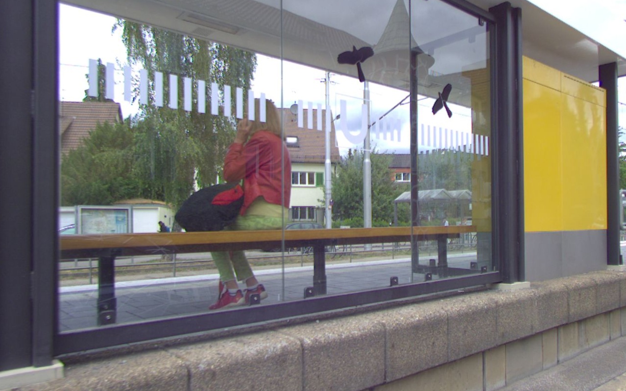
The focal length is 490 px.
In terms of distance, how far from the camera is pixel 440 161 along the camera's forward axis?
457cm

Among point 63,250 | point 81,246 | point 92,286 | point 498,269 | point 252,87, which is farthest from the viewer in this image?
point 92,286

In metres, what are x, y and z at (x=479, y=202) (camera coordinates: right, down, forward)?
(1.58, 0.06, 4.55)

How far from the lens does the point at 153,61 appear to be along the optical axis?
2.17m

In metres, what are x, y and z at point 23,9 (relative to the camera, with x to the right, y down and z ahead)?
(-1.06, -0.66, 1.84)

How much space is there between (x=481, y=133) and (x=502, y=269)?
1.28 m

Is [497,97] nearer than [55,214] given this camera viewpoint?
No

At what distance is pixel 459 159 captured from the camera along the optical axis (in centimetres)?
439

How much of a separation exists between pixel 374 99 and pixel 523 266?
6.66 ft

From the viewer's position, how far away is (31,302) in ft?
31.0

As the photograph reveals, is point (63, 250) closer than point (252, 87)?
Yes

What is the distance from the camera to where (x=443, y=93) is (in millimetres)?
3580

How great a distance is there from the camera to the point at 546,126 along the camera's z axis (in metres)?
4.63

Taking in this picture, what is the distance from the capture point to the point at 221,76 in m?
2.41

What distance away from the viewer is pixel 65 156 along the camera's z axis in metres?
2.02

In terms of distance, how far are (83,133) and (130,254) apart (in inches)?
32.3

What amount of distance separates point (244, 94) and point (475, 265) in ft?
8.68

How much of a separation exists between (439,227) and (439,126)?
2.58ft

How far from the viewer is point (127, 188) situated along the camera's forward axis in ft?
7.21

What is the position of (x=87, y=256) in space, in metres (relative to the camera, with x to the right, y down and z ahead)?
(-1.12, 0.29, 2.43)

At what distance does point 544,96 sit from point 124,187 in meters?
4.00

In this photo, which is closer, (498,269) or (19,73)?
(19,73)

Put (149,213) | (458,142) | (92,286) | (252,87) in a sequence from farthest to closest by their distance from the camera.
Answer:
(149,213) > (92,286) > (458,142) > (252,87)
